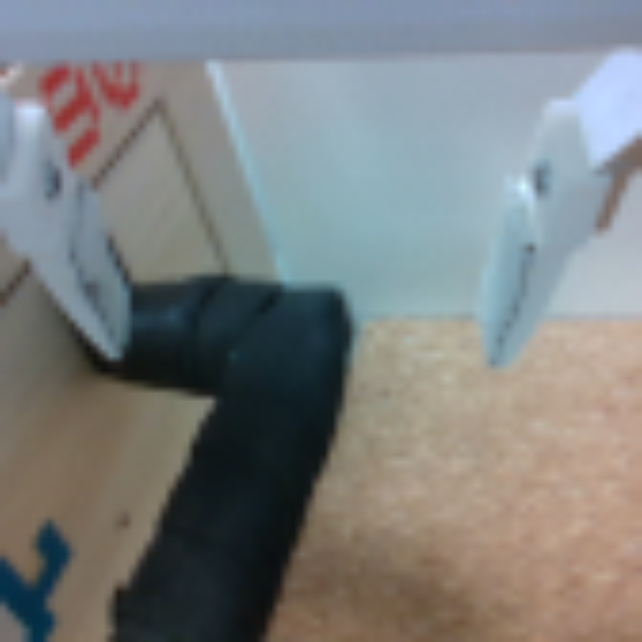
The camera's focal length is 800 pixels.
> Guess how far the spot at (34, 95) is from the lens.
Roughly 8.3 inches from the viewpoint.
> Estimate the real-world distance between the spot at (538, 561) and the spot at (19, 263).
I'd say 8.7 inches.
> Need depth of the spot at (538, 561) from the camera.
I'd estimate 12.3 inches.
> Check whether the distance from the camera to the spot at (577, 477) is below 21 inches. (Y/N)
Y
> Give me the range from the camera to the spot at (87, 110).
Around 9.1 inches.
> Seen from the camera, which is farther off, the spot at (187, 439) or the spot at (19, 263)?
The spot at (187, 439) is further away.
